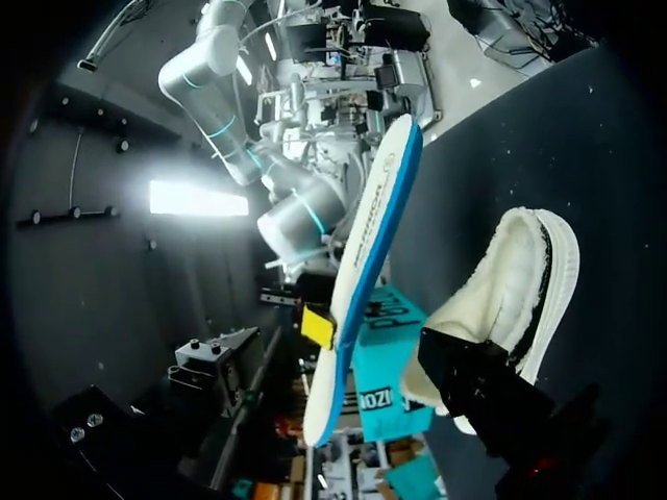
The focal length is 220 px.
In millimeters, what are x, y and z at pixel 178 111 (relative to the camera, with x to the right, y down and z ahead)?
(-2047, -1837, 1765)

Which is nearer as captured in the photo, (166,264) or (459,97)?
(459,97)

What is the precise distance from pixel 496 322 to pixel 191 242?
3.432 metres

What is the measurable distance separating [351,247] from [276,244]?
271 millimetres

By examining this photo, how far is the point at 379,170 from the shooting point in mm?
130

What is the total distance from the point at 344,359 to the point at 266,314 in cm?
534.3

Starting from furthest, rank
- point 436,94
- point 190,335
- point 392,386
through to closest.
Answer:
point 190,335 → point 436,94 → point 392,386

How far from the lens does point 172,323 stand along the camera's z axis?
220.3 centimetres

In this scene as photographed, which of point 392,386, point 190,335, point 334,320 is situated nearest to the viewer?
point 334,320

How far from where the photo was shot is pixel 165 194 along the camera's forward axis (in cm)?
130.4

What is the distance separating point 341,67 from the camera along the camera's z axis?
1.649 m

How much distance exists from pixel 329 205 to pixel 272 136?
115.8cm

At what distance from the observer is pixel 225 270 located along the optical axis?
12.269 feet

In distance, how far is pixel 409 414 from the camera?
365 mm

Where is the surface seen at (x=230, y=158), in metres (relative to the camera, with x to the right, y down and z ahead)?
(-0.317, -0.284, 0.540)

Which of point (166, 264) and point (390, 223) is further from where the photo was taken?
point (166, 264)

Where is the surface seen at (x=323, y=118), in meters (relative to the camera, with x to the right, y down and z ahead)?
(-0.265, -2.252, 3.082)

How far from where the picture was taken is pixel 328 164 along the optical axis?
4.275 m

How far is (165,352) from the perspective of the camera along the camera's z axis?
1965 millimetres

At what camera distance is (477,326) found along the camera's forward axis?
0.178m

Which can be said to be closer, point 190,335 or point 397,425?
point 397,425

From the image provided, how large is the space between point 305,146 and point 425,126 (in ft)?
3.870

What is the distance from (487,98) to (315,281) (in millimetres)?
1361
